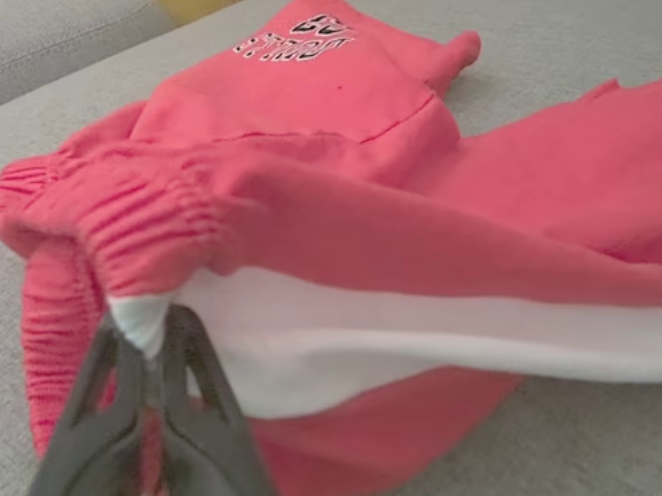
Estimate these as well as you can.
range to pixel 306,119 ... 25.1 centimetres
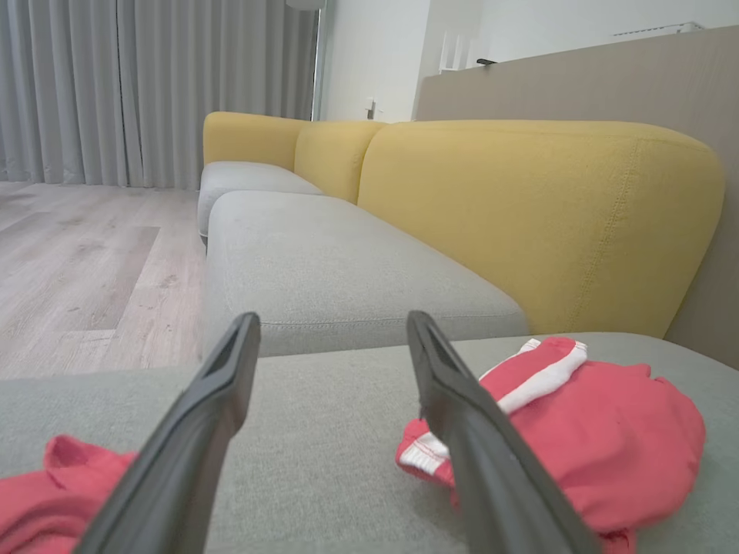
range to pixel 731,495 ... 27.9 centimetres
